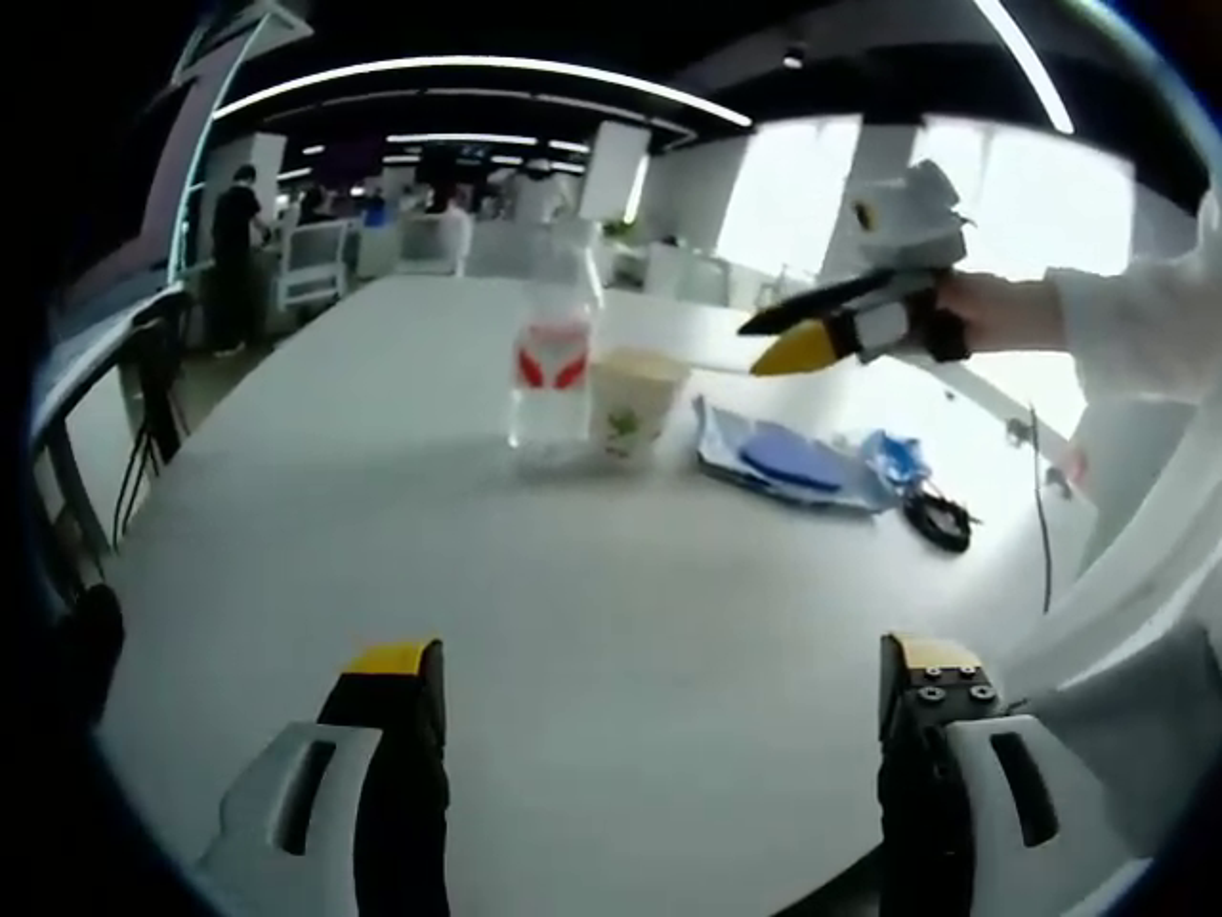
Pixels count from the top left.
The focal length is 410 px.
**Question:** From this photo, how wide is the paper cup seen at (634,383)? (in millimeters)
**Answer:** 58 millimeters

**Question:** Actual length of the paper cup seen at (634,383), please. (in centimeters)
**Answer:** 8.6 centimeters

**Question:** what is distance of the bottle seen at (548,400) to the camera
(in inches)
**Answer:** 10.3 inches

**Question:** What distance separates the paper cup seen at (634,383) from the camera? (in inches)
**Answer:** 10.4 inches

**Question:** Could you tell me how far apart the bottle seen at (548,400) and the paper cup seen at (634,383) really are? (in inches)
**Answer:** 2.3 inches

